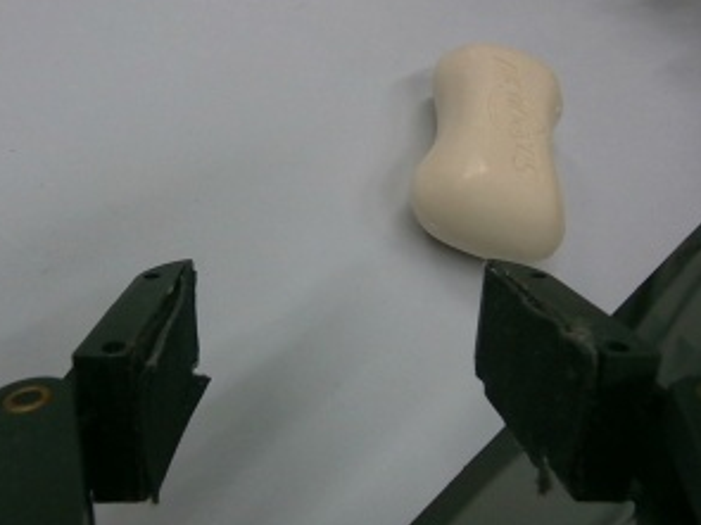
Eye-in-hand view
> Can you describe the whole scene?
A cream bar of soap with raised or pressed lettering lies on a plain, pale surface. The two dark jaws of a gripper reach in from the bottom left and bottom right. Part of a grey item with a dark, straight edge shows in the lower right corner.
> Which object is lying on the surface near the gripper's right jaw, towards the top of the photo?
A bar of soap is lying on the surface there.
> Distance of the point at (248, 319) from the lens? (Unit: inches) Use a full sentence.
The range from the camera to the point at (248, 319) is 6.4 inches.
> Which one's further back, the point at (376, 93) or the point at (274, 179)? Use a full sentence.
Comparing how far the point at (376, 93) and the point at (274, 179) are from the camera, the farther is the point at (376, 93).
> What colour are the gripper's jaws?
The gripper's jaws are black.
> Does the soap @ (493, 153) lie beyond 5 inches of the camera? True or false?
True.
